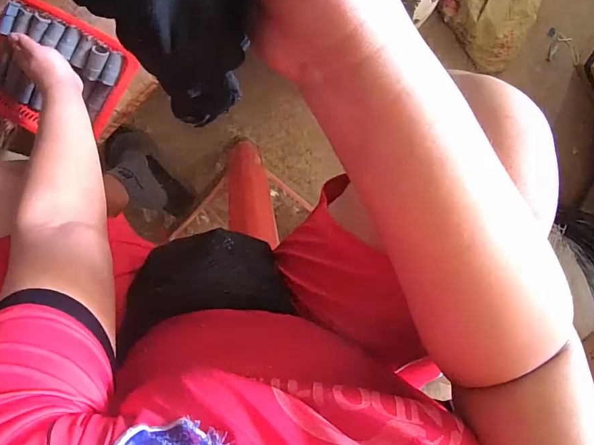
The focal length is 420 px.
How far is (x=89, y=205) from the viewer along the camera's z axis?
381 millimetres

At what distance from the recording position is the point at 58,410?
0.169m

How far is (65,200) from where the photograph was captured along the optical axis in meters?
0.359

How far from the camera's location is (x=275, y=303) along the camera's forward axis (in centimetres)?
40.1

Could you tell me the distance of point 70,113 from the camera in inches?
17.66

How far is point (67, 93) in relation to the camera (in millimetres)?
463

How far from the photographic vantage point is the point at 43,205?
1.117 feet

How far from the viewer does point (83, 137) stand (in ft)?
1.453

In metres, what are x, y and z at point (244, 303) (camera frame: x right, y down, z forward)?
(-0.048, 0.078, 0.393)

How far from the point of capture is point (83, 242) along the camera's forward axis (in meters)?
0.325
